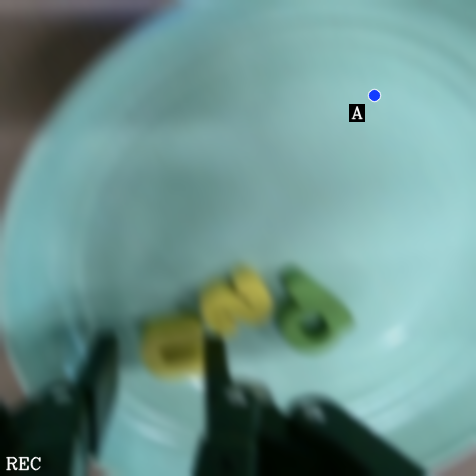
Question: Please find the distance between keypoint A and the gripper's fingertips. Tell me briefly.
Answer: About 4.7 inches straight-line.

